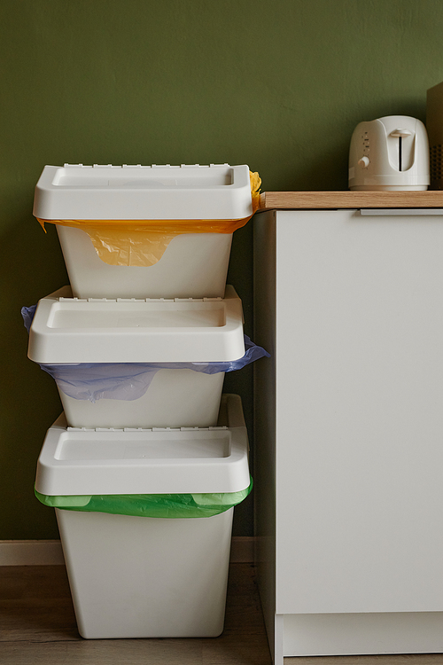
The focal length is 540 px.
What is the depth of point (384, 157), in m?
1.146
